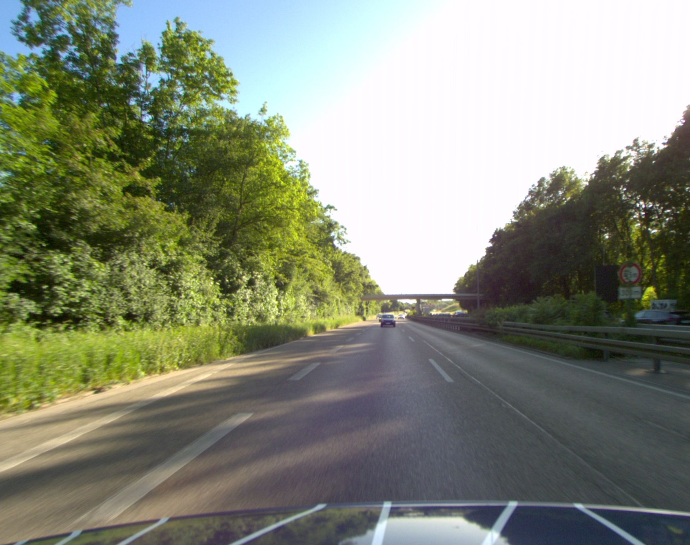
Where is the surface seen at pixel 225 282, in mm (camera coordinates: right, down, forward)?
(-6870, 698, 23045)

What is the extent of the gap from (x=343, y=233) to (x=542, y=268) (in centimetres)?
2445

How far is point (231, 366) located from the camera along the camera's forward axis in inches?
494

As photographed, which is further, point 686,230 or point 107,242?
point 686,230

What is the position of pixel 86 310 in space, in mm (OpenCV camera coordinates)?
(-8240, 1324, 13041)

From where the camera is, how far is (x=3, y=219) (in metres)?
12.1

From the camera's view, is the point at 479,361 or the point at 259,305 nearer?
the point at 479,361

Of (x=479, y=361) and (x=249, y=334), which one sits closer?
(x=479, y=361)

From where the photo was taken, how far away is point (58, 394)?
25.0 feet

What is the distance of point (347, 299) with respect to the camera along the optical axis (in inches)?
2599

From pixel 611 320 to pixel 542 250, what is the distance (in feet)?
109

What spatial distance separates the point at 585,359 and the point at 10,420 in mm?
13094

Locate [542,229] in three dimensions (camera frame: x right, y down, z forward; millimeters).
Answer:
(24842, -5317, 44858)

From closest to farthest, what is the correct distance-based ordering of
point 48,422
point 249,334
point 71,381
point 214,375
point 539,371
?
point 48,422 → point 71,381 → point 539,371 → point 214,375 → point 249,334

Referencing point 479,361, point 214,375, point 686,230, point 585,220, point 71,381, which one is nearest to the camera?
point 71,381

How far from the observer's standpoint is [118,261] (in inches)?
560

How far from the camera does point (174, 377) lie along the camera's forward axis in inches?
428

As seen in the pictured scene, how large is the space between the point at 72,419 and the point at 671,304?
36.7 metres

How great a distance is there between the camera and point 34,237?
39.6 ft

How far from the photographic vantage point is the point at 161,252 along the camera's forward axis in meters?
16.7

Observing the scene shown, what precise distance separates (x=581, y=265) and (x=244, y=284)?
3482 cm

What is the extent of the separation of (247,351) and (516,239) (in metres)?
44.3

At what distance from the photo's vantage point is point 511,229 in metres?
63.8
